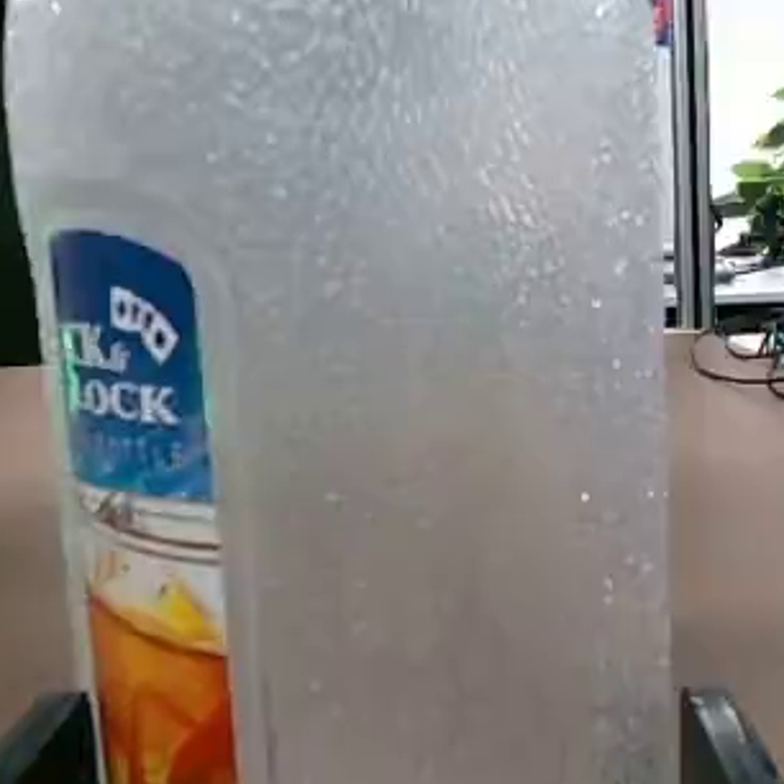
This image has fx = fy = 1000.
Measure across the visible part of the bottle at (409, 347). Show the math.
Physical size ≈ 7.8 cm
Edge pixels: (51, 356), (660, 341)
Size in pixels = √((660 - 51)² + (356 - 341)²) = 609 px
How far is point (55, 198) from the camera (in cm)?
11.7
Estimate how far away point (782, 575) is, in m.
0.473
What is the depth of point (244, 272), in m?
0.109
